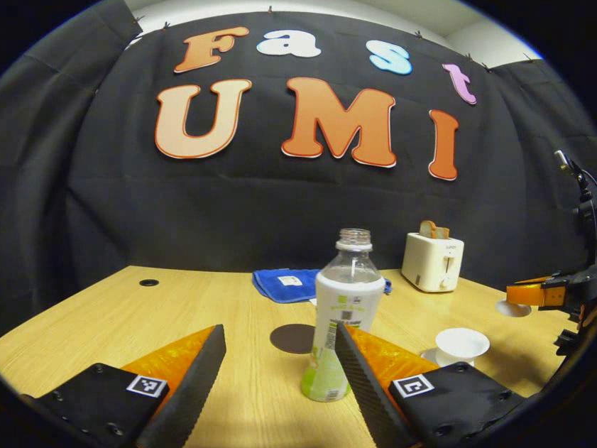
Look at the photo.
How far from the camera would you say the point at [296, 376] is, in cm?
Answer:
23.3 cm
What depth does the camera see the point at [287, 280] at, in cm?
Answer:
57.5 cm
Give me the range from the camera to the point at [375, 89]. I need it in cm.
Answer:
65.6 cm
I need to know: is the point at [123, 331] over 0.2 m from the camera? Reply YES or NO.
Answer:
YES
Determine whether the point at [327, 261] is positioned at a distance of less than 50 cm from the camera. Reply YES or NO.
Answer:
NO
